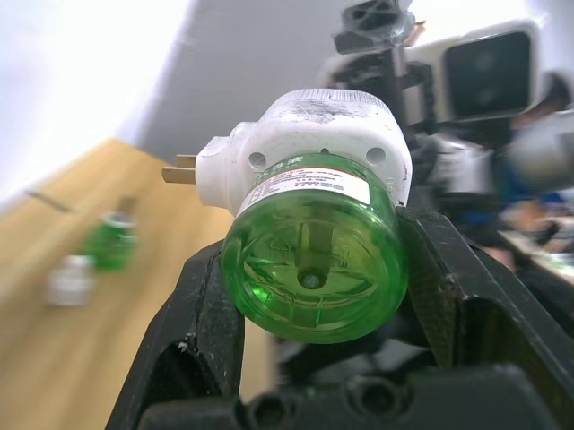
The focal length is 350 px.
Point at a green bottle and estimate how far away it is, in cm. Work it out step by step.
Position in the image: (314, 266)
Edges: (290, 158), (331, 342)
Size in pixels = sqrt((331 - 290)^2 + (342 - 158)^2) = 189 px
Physical size: about 4.8 cm
Distance = focal length * physical size / size in pixels = 350 * 4.8 / 189 = 8.9 cm
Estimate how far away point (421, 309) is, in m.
0.078
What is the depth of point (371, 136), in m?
0.102
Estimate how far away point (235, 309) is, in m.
0.084
